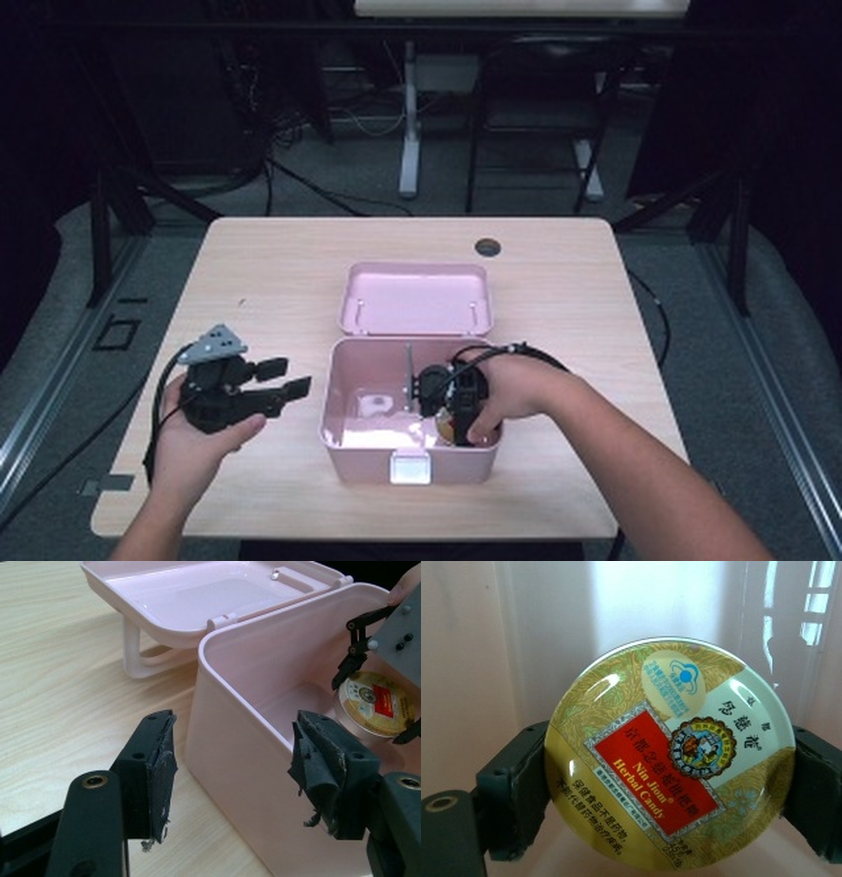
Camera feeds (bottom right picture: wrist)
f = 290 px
how about the round candy tin @ (670,753), is it farther than 100 millimetres from the camera
(yes/no) No.
More than 170 millimetres between the camera and pixel (538,783)? (yes/no) No.
Check whether the distance from the camera to pixel (444,753) is below 300 millimetres. (yes/no) Yes.
What distance separates pixel (723,825) from the camera? (Unit: mm) A rough figure will do. Don't use digits. Seventy-three millimetres.
Using depth, how far is pixel (538,783) from the round candy tin @ (670,753)? (Unit: mm) A rough figure will do. Don't use digits. Thirty-three millimetres.
how far away is pixel (769,723) from pixel (502,636)
(Unit: mm) A rough figure will do. Don't use digits. One hundred fourteen millimetres.
What's the distance from my viewpoint to pixel (645,626)? (Unit: mm) A rough figure will do. Don't use digits. One hundred twenty-seven millimetres.
Q: distance between pixel (444,753) and pixel (612,822)? (Unit: mm) A rough figure will do. Don't use digits. One hundred eighteen millimetres.
